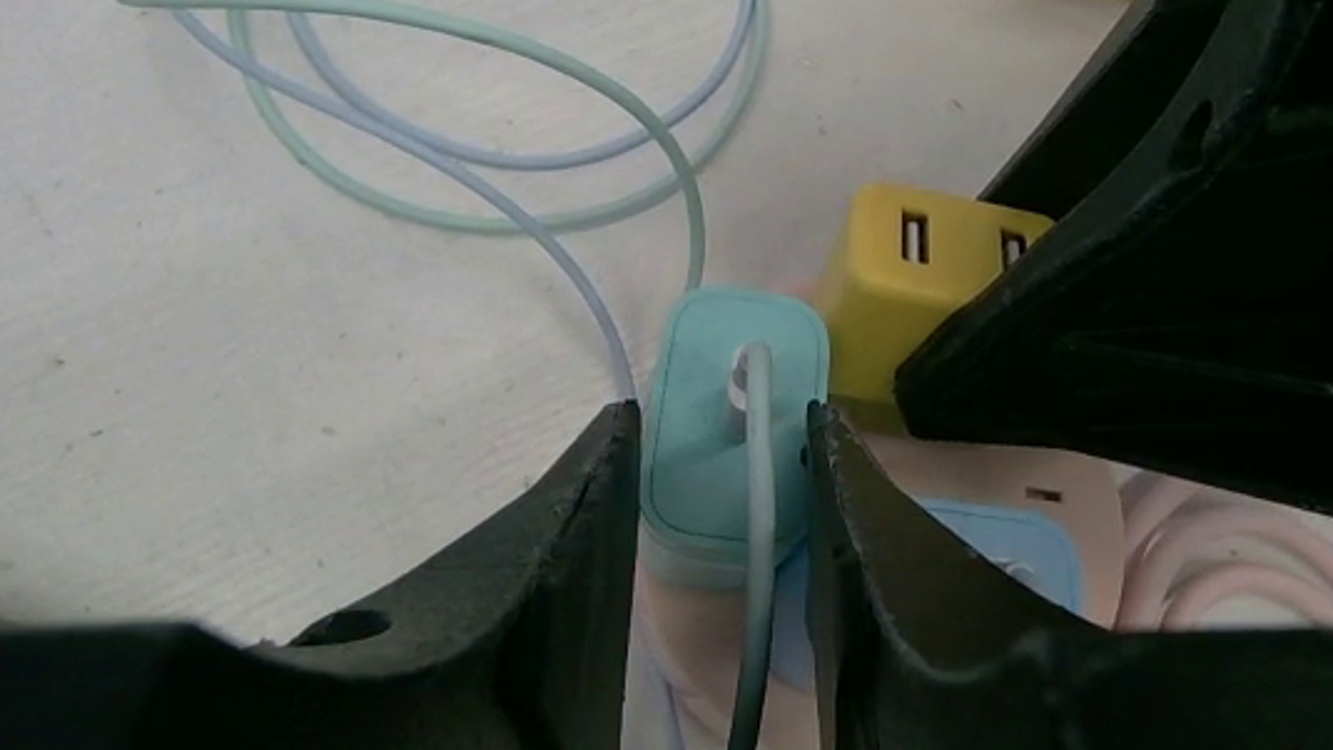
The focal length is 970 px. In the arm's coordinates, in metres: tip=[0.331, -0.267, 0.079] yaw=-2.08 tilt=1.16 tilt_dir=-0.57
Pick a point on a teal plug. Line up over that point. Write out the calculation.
Teal plug: pixel (693, 459)
Spot straight below the gripper: (729, 422)
Error right in the image ≈ -0.006 m
Error up in the image ≈ -0.006 m
Image right, in the arm's axes = (cos(yaw), sin(yaw)) = (cos(-2.08), sin(-2.08)) = (-0.487, -0.873)
Image up, in the arm's axes = (-sin(yaw), cos(yaw)) = (0.873, -0.487)
Move = error right × image right + error up × image up = -0.006 × (-0.487, -0.873) + (-0.006) × (0.873, -0.487) = (-0.002, 0.008) m
Target = tip + move = (0.331, -0.267) + (-0.002, 0.008) = (0.329, -0.259) m
Length of the move = √((-0.002)² + 0.008²) = 0.008 m
Lined up before moving (within 0.02 m)? 0.008 < 0.02, so yes
